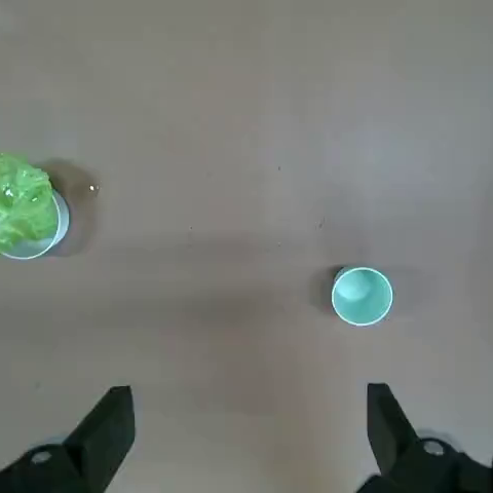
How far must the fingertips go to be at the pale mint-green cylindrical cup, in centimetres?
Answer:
43.4
